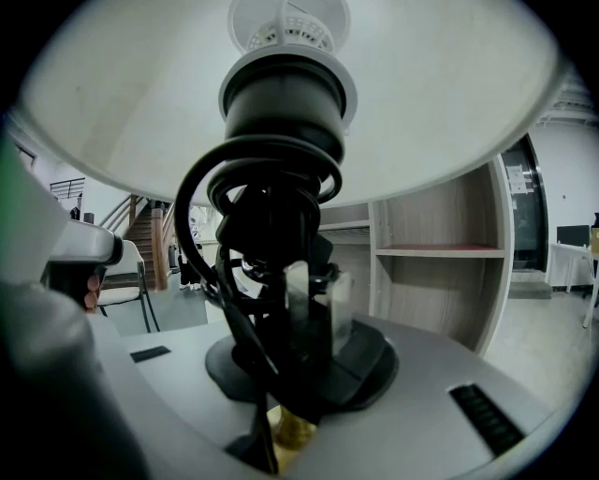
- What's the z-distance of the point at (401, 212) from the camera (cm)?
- Looks like 33.5 centimeters.
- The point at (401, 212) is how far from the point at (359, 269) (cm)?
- I'd say 22.3 centimeters.
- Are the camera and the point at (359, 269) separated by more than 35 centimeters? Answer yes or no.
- Yes
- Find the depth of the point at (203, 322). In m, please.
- Looks like 1.085 meters.
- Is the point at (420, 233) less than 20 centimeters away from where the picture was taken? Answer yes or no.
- No
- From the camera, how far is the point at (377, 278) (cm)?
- Its depth is about 29.3 centimeters.
